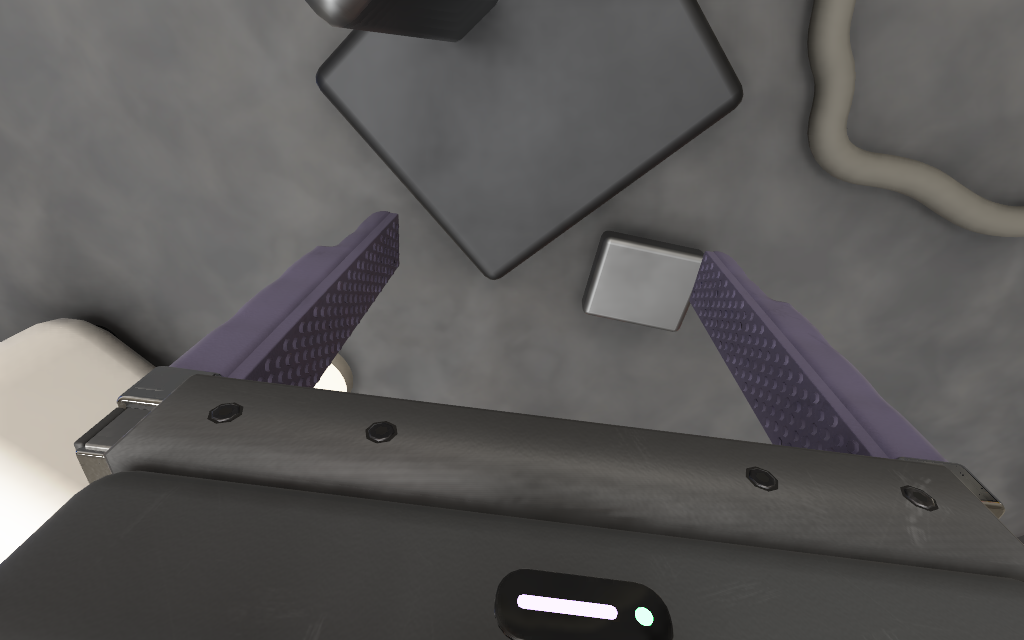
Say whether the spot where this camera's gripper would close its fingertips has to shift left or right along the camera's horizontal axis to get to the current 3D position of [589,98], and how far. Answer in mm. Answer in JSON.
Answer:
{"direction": "right", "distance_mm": 21}

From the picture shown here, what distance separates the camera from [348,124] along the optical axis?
254 mm

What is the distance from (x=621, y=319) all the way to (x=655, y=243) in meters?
0.048

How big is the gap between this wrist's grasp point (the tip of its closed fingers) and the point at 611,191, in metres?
0.066

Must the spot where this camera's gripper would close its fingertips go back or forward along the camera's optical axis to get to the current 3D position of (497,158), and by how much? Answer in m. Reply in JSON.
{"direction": "forward", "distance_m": 0.034}

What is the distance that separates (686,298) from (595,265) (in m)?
0.056

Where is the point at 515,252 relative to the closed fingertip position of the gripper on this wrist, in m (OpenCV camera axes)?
(-0.013, -0.011, 0.058)

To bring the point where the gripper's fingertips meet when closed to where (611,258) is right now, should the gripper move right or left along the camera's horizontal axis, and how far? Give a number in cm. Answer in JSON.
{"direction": "right", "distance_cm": 4.0}

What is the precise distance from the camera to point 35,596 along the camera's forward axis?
0.047 meters

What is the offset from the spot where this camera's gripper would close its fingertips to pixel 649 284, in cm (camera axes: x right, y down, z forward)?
(6.2, 0.7, 6.4)

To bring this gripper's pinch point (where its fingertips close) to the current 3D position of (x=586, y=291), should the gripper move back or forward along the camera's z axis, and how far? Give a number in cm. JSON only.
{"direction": "forward", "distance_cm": 7.5}

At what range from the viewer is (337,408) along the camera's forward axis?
77 mm

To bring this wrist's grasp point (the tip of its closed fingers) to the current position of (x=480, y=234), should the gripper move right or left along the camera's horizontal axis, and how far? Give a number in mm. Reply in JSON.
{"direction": "left", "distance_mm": 33}

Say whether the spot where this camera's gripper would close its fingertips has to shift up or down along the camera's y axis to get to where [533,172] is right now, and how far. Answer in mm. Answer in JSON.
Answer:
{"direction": "up", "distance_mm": 48}

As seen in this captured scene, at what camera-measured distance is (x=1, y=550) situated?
241 mm

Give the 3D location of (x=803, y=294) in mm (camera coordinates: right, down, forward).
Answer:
(173, -15, 284)

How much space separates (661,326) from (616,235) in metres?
0.062

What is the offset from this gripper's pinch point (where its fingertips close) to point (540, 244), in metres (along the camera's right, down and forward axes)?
(0.000, -0.015, 0.056)

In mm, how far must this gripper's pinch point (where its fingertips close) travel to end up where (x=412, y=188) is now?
92

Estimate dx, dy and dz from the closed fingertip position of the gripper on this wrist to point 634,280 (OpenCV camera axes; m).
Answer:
(0.054, 0.004, 0.063)
